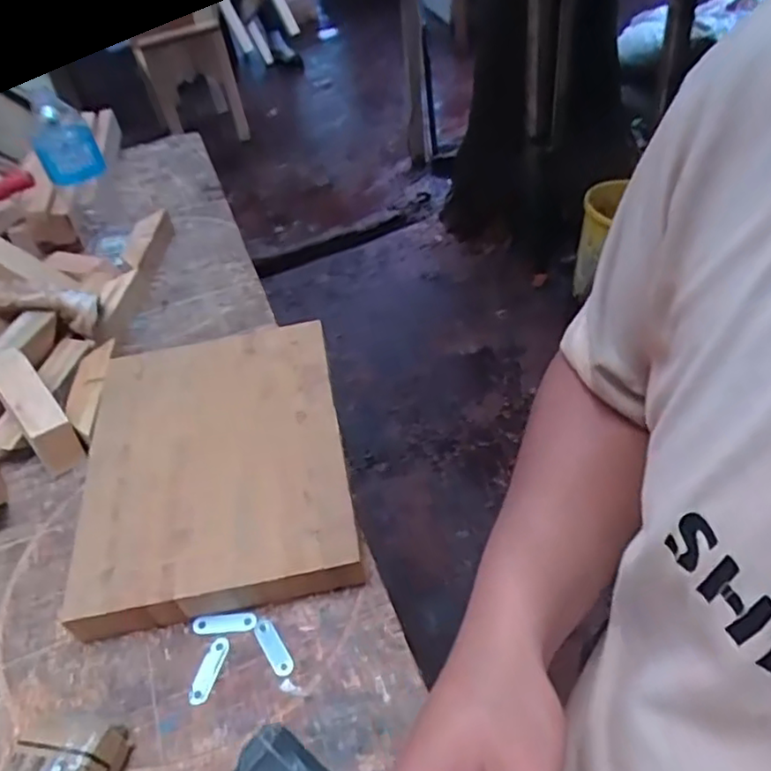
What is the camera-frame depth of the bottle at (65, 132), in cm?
90.6
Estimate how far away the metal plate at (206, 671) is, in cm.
54.4
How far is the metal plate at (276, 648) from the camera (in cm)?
55.1
